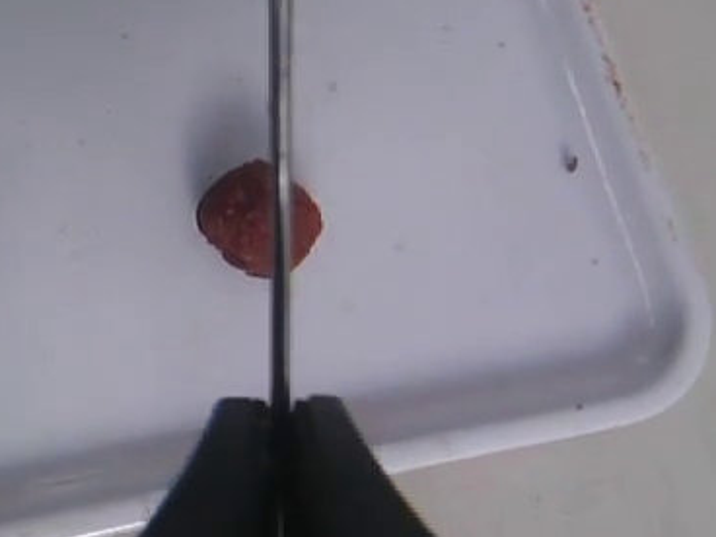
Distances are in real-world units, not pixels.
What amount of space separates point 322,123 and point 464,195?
0.138 ft

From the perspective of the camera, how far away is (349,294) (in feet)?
0.788

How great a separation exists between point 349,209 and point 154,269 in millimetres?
52

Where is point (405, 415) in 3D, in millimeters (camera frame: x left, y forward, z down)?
(-11, 232, 35)

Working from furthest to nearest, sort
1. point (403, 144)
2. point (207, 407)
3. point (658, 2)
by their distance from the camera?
point (658, 2) > point (403, 144) > point (207, 407)

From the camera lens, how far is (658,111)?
10.98 inches

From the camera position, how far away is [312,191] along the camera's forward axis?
24.7 centimetres

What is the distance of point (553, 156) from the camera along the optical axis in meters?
0.264

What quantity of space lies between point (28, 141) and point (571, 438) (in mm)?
153

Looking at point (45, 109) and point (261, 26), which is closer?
point (45, 109)

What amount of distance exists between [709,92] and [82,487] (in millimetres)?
203

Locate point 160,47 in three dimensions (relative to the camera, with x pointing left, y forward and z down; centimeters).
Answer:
(5.3, 25.0, -5.9)

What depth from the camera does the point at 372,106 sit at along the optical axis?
25.8cm

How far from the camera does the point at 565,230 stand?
0.258 metres

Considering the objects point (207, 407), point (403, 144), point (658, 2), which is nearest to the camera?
point (207, 407)

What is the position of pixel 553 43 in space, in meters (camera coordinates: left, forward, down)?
(-0.055, 0.275, -0.064)

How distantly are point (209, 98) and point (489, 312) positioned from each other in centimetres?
9.1

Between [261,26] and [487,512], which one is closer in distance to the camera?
[487,512]

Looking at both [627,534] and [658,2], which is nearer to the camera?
[627,534]

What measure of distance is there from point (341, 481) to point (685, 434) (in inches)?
6.91

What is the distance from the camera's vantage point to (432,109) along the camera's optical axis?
10.30 inches

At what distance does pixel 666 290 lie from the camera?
0.833 feet

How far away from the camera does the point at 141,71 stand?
24.7 centimetres
